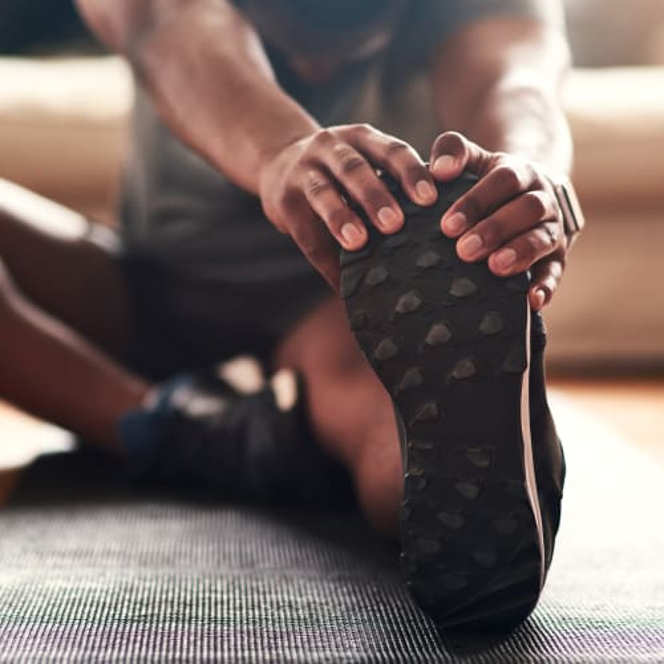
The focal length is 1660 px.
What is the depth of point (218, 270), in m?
1.633
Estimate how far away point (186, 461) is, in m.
1.459
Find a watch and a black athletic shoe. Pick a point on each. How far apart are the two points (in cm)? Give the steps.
Watch: at (569, 207), depth ≈ 110.8 cm
Black athletic shoe: at (461, 418), depth ≈ 103.0 cm
Difference in the image plane ≈ 15.7 cm
Depth difference = 110.8 - 103.0 = 7.8 cm
Distance = sqrt(difference in the image plane^2 + depth difference^2) = sqrt(15.7^2 + 7.8^2) = 17.5 cm
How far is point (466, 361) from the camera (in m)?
1.022
